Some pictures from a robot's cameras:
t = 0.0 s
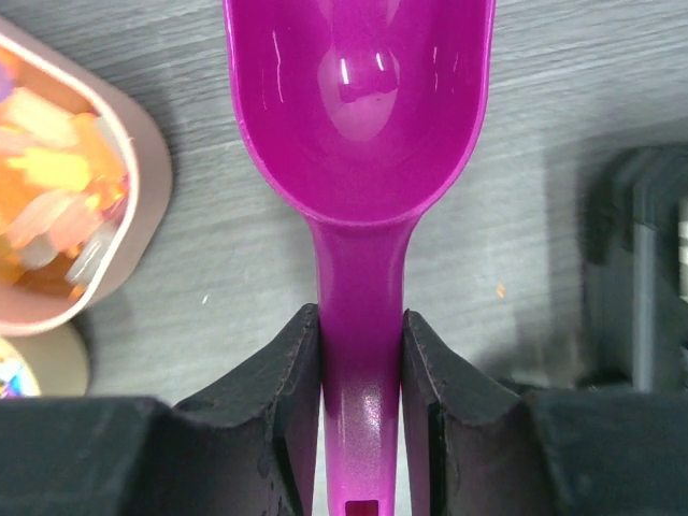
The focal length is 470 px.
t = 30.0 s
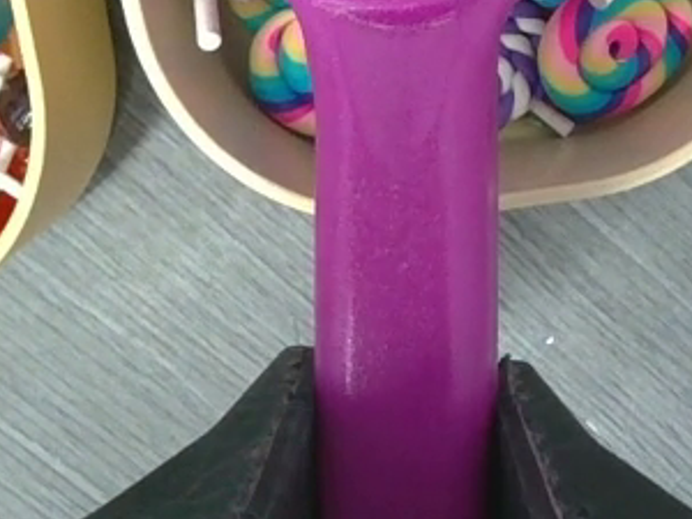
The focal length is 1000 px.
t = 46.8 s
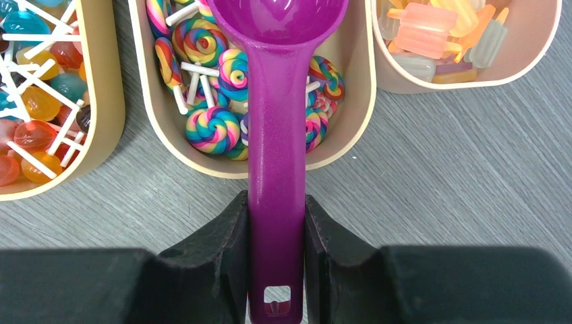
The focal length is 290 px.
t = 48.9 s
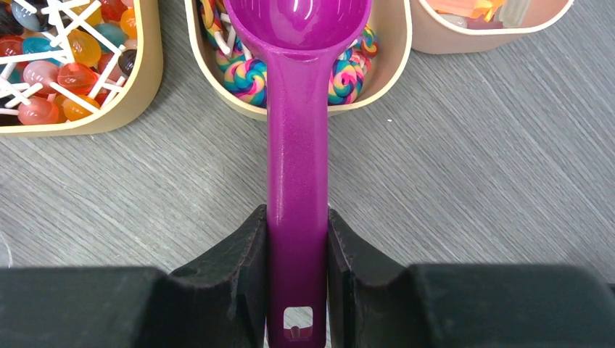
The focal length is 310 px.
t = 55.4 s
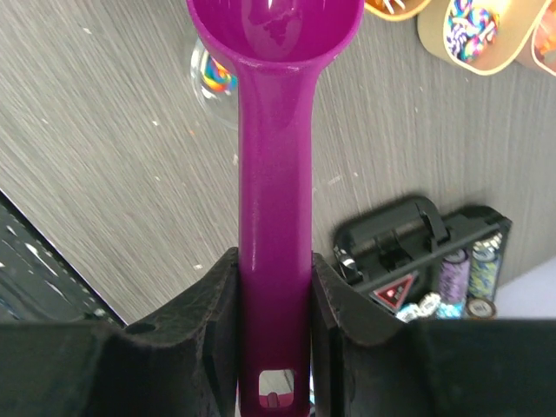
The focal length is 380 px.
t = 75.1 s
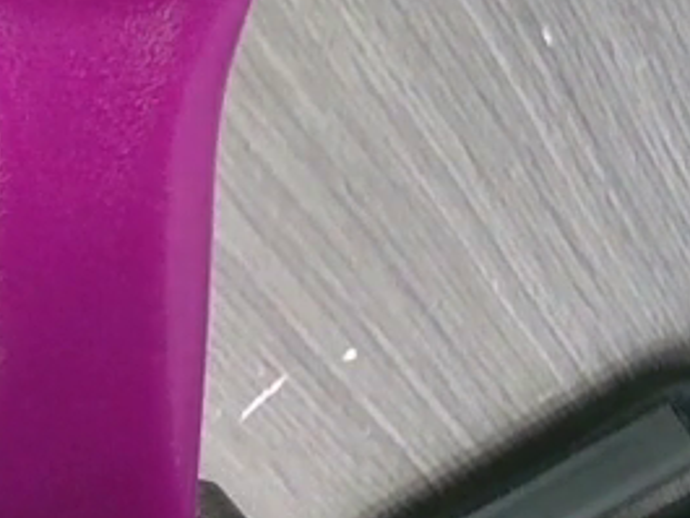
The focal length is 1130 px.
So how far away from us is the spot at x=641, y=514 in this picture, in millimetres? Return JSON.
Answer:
{"answer_mm": 342}
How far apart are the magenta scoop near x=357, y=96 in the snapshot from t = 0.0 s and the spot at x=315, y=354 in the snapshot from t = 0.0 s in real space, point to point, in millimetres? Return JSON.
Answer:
{"answer_mm": 67}
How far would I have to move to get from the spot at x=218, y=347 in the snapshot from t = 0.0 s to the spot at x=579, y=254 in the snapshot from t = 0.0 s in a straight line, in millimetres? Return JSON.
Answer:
{"answer_mm": 177}
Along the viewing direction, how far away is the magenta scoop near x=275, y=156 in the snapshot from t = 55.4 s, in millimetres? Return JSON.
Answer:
{"answer_mm": 111}
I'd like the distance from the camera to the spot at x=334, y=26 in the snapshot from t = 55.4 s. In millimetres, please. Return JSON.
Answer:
{"answer_mm": 127}
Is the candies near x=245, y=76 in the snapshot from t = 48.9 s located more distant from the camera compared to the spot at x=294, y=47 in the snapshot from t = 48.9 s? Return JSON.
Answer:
{"answer": true}
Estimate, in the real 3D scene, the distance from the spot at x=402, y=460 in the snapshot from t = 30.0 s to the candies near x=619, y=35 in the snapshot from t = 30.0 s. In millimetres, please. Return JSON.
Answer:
{"answer_mm": 82}
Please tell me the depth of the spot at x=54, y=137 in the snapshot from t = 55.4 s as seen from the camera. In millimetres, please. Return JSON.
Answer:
{"answer_mm": 285}
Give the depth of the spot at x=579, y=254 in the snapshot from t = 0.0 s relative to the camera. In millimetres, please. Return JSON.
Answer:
{"answer_mm": 211}
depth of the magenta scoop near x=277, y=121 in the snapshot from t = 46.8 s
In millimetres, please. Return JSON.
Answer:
{"answer_mm": 111}
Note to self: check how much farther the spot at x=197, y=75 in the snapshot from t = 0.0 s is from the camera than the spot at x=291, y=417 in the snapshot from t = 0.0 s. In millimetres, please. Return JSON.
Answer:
{"answer_mm": 118}
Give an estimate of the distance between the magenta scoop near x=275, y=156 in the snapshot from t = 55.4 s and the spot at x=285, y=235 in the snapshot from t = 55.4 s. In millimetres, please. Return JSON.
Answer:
{"answer_mm": 23}
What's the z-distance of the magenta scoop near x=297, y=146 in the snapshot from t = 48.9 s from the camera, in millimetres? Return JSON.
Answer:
{"answer_mm": 110}
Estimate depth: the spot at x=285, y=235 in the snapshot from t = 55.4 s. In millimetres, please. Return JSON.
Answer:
{"answer_mm": 111}
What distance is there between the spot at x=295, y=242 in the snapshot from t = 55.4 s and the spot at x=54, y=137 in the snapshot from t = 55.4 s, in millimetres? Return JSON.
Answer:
{"answer_mm": 255}
